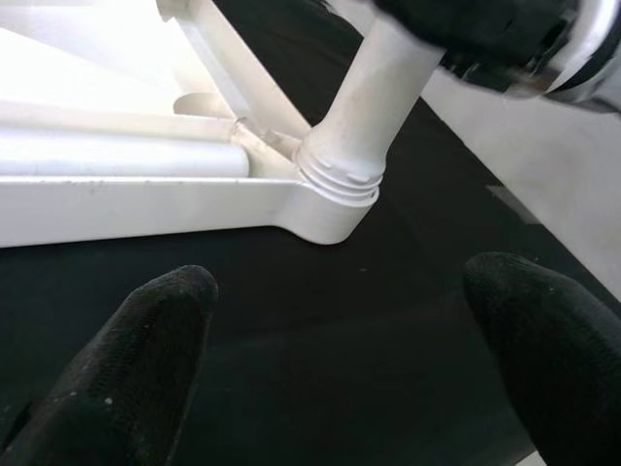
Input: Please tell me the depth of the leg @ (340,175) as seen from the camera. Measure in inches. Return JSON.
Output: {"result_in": 8.1}
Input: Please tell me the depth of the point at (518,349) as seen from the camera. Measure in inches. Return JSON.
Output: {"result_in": 3.0}
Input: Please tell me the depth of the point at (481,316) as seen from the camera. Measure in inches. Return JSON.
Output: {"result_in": 3.5}
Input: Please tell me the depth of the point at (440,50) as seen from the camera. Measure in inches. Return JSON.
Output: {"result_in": 6.5}
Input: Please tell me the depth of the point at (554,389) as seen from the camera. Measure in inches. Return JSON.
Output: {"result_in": 2.7}
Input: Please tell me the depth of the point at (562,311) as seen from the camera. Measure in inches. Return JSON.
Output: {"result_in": 2.7}
